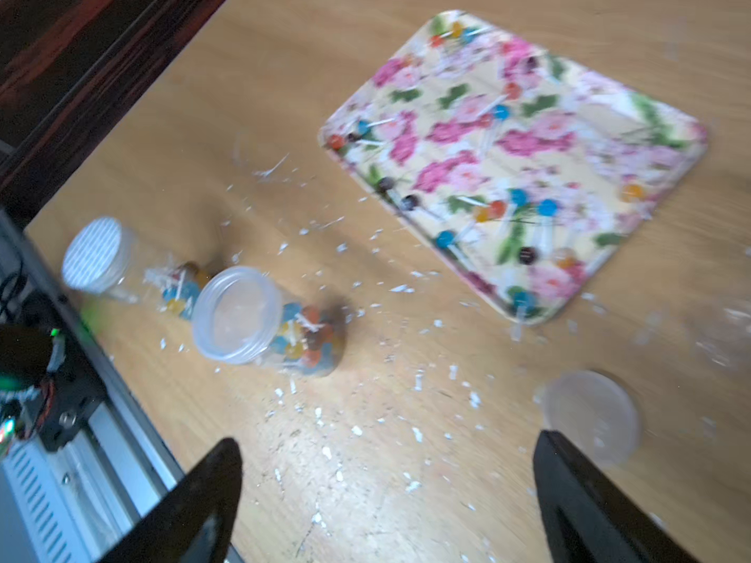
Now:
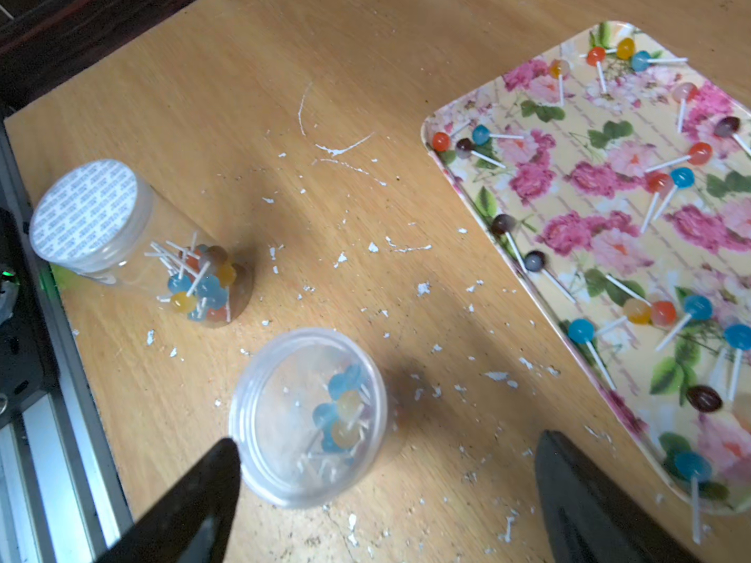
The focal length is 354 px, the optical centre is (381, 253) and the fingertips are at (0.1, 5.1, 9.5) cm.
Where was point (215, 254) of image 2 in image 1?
[189, 267]
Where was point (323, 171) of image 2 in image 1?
[259, 189]
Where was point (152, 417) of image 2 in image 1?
[176, 394]
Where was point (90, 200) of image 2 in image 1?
[94, 245]
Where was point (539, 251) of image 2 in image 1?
[411, 195]
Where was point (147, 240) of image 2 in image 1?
[141, 266]
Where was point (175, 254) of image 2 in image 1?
[162, 274]
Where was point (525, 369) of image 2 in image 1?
[416, 278]
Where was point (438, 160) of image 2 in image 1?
[335, 154]
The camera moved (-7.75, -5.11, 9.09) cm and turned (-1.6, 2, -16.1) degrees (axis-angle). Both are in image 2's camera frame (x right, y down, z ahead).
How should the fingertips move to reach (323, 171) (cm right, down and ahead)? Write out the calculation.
In image 1: (259, 189)
Lens distortion: small
Without the rotation = (259, 189) rotated by (1.6, -2, 16.1) degrees = (269, 144)
Disparity in x = 269 - 323 = -54 px
Pixels from centre = 269 - 381 = -112 px
Depth = (focal length * move right - pixels from centre * move ahead) / disparity = (354 * (-7.75) - (-112) * 9.09) / (-54) = (-2743.5 - (-1018.08)) / (-54) = -1725.42 / (-54) = 32.0 cm
Right of the camera ~ -5.3 cm
Down from the camera ~ -6.9 cm
Offset = (right, down, depth) - fingertips = (-5.3, -6.9, 32.0) - (0.1, 5.1, 9.5) = (-5.4, -12.0, 22.5) cm
Between the fingers? no
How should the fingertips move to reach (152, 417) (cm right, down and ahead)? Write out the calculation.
In image 1: (176, 394)
Lens distortion: small
Without the rotation = (176, 394) rotated by (1.6, -2, 16.1) degrees = (131, 321)
Disparity in y = 321 - 417 = -96 px
Pixels from centre = 321 - 253 = 68 px
Depth = (focal length * move down - pixels from centre * move ahead) / disparity = (354 * (-5.11) - 68 * 9.09) / (-96) = (-1808.94 - 618.12) / (-96) = -2427.06 / (-96) = 25.3 cm
Right of the camera ~ -16.4 cm
Down from the camera ~ 11.0 cm
Offset = (right, down, depth) - fingertips = (-16.4, 11.0, 25.3) - (0.1, 5.1, 9.5) = (-16.5, 5.9, 15.8) cm
Between the fingers? no
